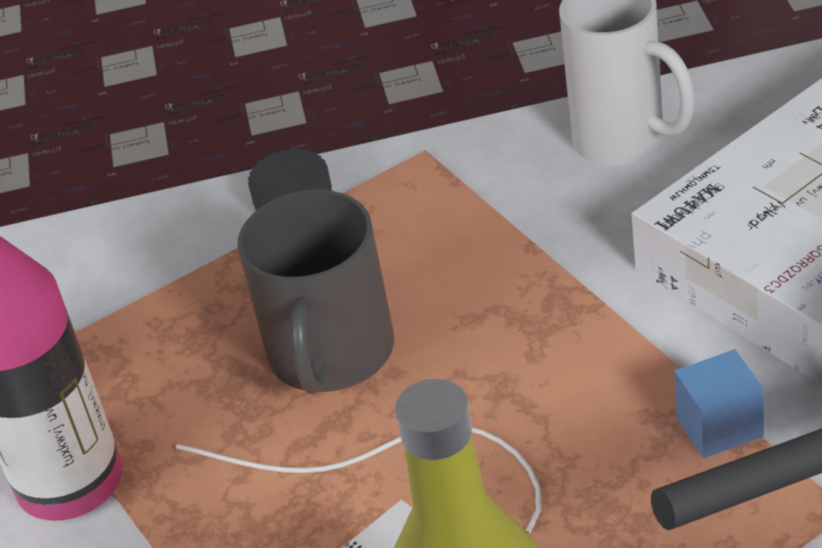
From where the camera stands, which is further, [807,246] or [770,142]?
[770,142]

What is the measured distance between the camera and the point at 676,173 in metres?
1.311

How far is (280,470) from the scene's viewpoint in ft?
3.765

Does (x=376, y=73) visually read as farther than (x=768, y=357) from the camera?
Yes

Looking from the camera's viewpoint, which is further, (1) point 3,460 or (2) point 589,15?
(2) point 589,15

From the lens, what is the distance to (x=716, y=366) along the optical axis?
3.627 feet

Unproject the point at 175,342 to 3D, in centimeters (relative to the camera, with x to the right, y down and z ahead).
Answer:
(-15.9, 4.7, 125.0)

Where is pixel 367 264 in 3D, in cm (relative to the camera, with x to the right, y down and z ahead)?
(-2.7, -0.6, 115.2)

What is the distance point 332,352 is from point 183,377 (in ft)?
0.377

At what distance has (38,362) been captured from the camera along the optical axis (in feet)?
3.483

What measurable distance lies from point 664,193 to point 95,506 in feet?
1.377

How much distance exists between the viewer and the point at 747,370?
1.100 m

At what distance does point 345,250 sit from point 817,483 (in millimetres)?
341

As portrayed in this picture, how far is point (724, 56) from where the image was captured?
8.713 feet

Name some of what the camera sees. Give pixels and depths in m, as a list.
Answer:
- mug [619, 80]: 1.275 m

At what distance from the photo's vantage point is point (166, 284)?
1299 mm

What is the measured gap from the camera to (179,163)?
2.646m

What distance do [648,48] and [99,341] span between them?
0.425m
